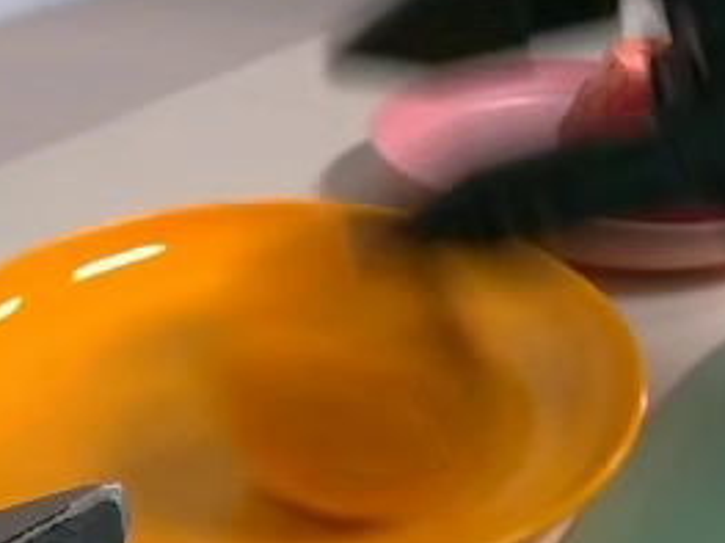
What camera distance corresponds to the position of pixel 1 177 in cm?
49.3

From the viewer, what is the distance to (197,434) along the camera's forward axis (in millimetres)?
295

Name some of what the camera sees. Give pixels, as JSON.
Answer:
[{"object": "orange toy fruit", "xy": [340, 428]}]

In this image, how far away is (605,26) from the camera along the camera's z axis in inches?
11.51

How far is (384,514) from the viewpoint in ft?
0.853

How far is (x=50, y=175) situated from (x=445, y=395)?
0.255 meters

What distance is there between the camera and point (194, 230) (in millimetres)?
370

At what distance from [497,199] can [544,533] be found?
7.4 centimetres

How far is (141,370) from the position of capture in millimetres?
327

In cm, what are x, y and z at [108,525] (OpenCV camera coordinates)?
(-2.3, 2.3, 9.6)

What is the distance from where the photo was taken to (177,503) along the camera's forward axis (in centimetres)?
26.6

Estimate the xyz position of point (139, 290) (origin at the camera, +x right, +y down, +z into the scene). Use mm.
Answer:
(-73, 7, 361)

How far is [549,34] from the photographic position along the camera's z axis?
0.295 metres
